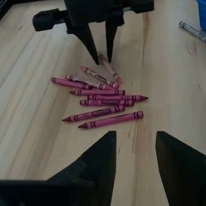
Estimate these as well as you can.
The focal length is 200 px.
Input: Hey, which is nearer the camera, the surface at x=193, y=137 or the surface at x=149, y=3?
Output: the surface at x=193, y=137
Input: How much distance separates the camera from the surface at x=50, y=72?
Output: 38 cm
Input: So how far away from us is the surface at x=38, y=101 in this picture?
Output: 34 cm
Input: the depth at the surface at x=169, y=112?
Output: 27 cm
Input: What's the camera depth reading for the surface at x=145, y=175?
Output: 23 cm
